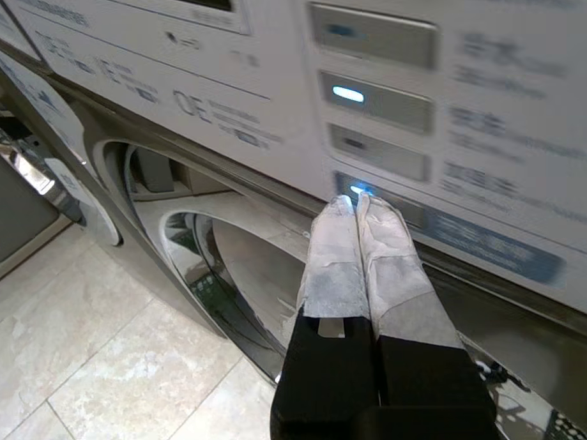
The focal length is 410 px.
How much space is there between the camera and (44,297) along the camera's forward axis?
1.321 m

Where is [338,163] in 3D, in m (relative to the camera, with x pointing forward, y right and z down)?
(0.121, 0.013, -0.017)

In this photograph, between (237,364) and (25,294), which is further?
(25,294)

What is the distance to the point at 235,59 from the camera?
11.8cm

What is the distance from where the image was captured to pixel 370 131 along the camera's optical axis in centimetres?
10.5

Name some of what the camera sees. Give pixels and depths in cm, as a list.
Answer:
- blue-lit button (347, 185): 12.6 cm

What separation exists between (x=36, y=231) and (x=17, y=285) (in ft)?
0.590

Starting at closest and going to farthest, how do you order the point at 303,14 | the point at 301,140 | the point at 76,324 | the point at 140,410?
the point at 303,14 → the point at 301,140 → the point at 140,410 → the point at 76,324

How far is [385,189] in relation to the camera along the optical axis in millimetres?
117

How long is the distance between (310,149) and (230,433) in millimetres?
972

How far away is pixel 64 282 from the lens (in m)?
1.343

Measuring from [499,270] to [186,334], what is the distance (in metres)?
1.115

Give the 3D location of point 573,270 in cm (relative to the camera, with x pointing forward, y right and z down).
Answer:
(9.7, 7.0, 1.3)

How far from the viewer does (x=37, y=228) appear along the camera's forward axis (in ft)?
4.636

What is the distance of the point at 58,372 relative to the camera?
1147mm

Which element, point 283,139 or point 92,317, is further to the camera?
point 92,317

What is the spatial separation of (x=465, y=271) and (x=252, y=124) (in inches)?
3.18

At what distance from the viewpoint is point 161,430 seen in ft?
3.224
